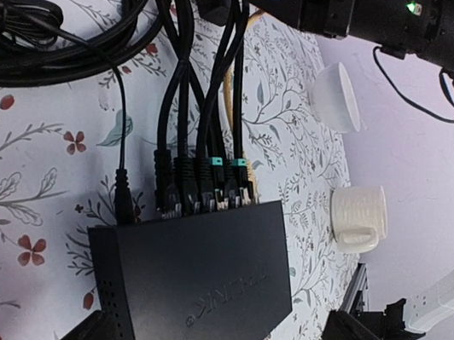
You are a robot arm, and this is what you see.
A sideways reach starts at the switch located at (195,296) and ends at the white cup located at (358,219). Which image direction is that, right or left?
Right.

Reading the photo left to right like a line of English text, do you come to the power lead located at (122,198) after or before the photo's centre?
Before.

Compared with the power lead located at (122,198), which side edge of the frame is the white cup located at (358,219) closer to, left or right?
Right.

In a depth map from this camera where larger values mean farther, would the power lead located at (122,198) have a larger value than the white cup located at (358,219)?
No.

Of the statements the white cup located at (358,219) is nearer or the switch located at (195,296) is nearer, regarding closeness to the lens, which one holds?
The switch is nearer.

